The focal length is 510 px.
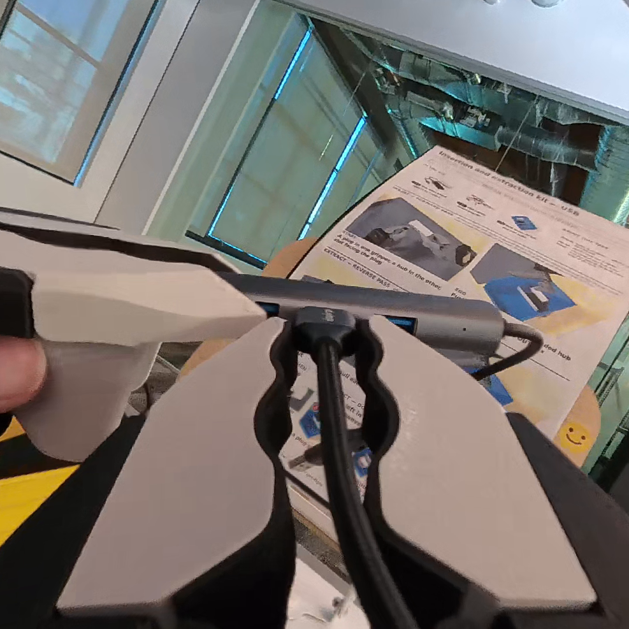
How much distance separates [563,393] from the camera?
41.4cm

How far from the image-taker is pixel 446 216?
0.55 metres

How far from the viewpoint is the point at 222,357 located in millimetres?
111

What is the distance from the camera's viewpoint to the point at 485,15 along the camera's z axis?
2.85 m

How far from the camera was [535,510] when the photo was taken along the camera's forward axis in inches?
2.85

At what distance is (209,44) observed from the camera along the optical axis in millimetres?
3395

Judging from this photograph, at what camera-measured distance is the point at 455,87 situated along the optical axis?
3.82 meters

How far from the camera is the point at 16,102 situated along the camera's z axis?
9.633 feet
